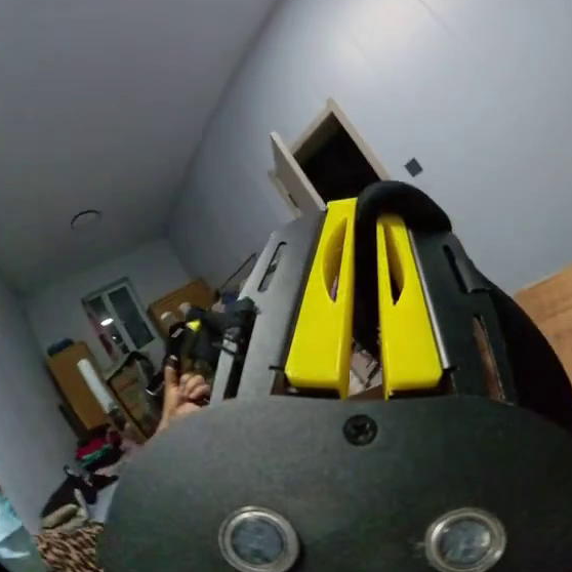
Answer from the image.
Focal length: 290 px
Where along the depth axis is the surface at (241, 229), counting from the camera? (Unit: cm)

That's 425.5 centimeters.

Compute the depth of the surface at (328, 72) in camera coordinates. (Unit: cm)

Looks like 205.9 centimeters.

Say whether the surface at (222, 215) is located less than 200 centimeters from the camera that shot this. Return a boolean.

False

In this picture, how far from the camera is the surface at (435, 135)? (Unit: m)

Maybe 1.715 meters.

